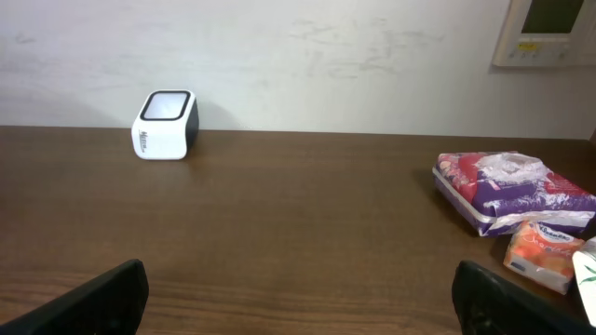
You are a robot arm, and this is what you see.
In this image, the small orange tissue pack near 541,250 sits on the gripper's right.
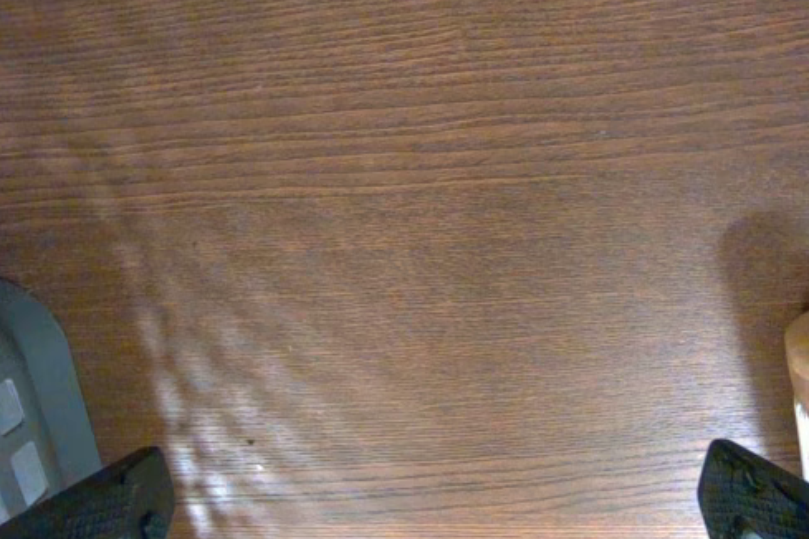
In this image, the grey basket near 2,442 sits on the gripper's left.
